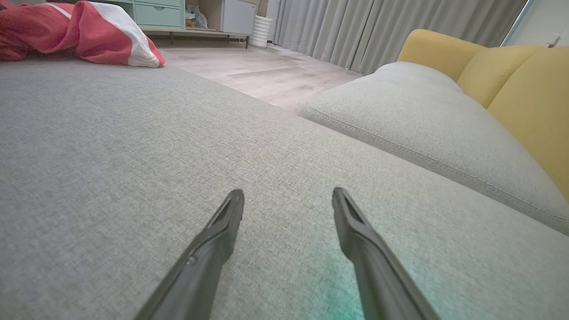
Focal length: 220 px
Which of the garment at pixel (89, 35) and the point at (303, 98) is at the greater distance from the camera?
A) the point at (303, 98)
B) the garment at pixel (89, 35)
A

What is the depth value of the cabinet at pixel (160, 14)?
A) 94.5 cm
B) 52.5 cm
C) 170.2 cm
C

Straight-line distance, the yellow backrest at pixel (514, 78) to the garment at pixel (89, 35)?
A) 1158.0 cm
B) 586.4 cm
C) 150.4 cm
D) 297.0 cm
C

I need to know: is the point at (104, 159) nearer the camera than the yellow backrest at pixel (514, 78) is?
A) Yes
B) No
A

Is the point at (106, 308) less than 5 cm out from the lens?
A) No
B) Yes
A

